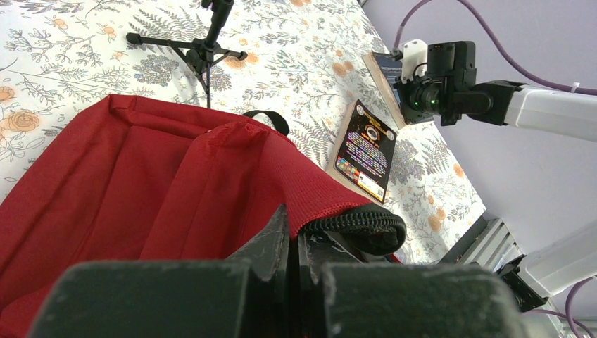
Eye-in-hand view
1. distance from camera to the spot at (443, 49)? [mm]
It's about 483 mm away.
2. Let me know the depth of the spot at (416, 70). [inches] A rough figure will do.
Somewhere near 23 in.
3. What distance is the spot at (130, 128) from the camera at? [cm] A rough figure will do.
It's roughly 37 cm from the lens.
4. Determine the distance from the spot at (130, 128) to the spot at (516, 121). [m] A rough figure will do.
Just about 0.53 m.
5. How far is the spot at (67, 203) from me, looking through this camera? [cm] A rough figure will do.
32 cm.
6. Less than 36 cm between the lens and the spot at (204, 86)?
No
